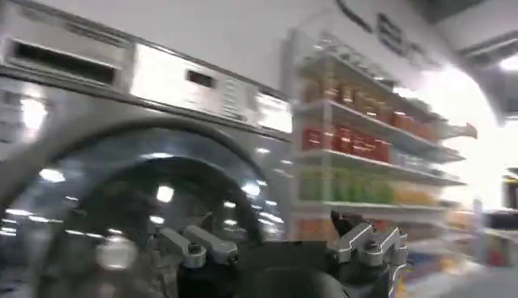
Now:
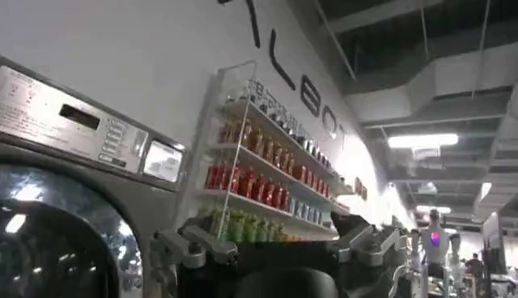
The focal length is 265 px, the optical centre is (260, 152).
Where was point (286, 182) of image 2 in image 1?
[384, 132]
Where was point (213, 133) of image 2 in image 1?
[296, 96]
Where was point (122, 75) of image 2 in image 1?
[204, 60]
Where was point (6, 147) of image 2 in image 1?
[157, 113]
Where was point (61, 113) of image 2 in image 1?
[186, 78]
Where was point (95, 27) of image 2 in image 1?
[173, 22]
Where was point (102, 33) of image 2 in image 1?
[179, 26]
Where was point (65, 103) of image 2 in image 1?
[186, 68]
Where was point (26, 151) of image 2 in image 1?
[170, 115]
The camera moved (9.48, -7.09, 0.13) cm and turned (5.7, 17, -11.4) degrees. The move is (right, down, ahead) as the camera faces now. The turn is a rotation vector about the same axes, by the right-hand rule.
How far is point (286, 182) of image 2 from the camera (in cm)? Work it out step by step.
Same point in image 1: (384, 132)
Lens distortion: small
With the camera's turn undone = (384, 132) rotated by (-5.7, -17, 11.4) degrees = (297, 174)
Parallax in x = 297 − 286 = 11 px
Pixels from centre = 297 − 260 = 37 px
Depth = (focal length × move right − pixels from centre × move ahead) ÷ parallax = (265 × 9.48 − 37 × 0.13) ÷ 11 = (2512.2 − 4.81) ÷ 11 = 2507.39 ÷ 11 = 227.9 cm
